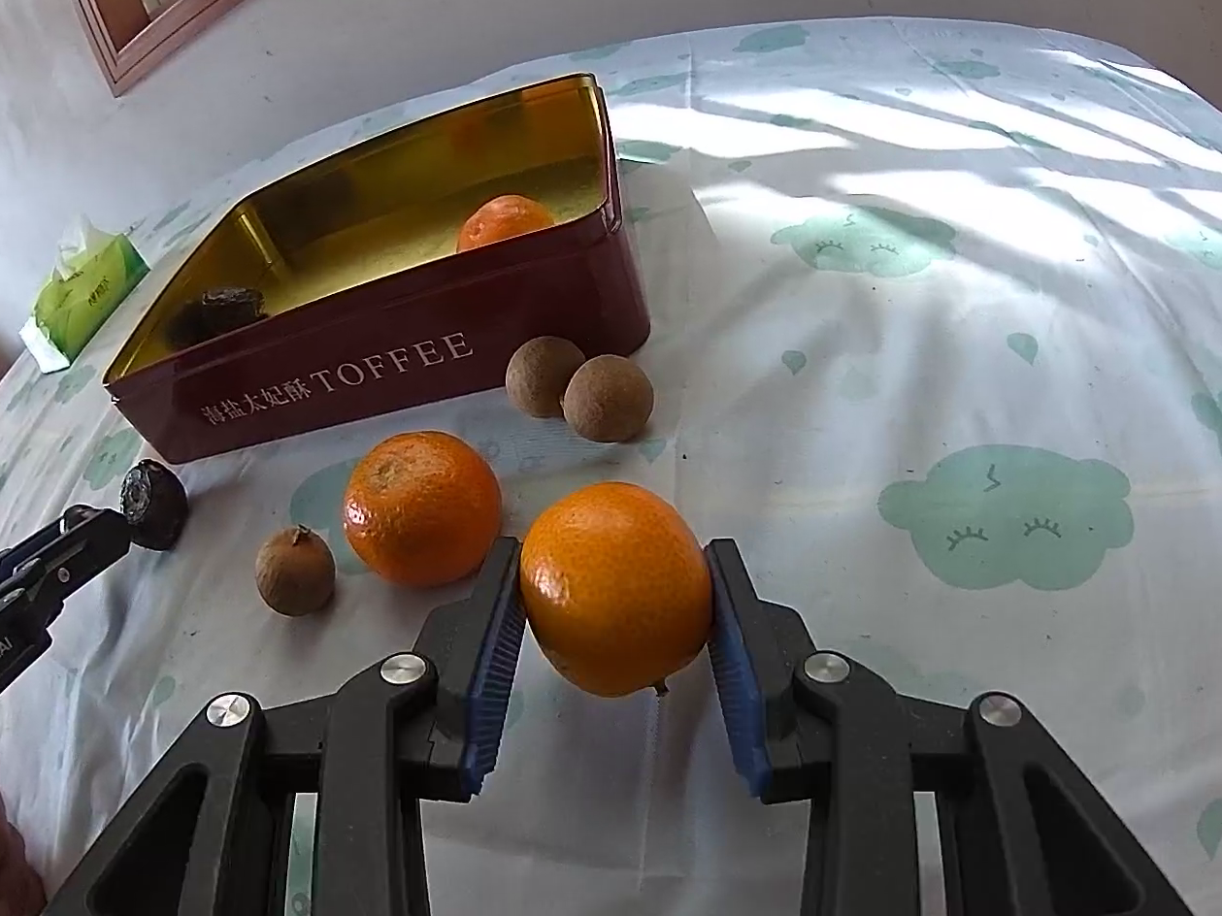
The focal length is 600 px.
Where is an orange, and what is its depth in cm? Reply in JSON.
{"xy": [613, 577], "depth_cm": 9.6}
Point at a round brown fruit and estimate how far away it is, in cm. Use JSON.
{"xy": [295, 569], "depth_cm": 14.0}
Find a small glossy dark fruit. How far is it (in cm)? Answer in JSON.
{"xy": [155, 504], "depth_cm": 17.8}
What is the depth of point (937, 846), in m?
0.08
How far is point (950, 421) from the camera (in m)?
0.14
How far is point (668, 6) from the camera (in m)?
0.54
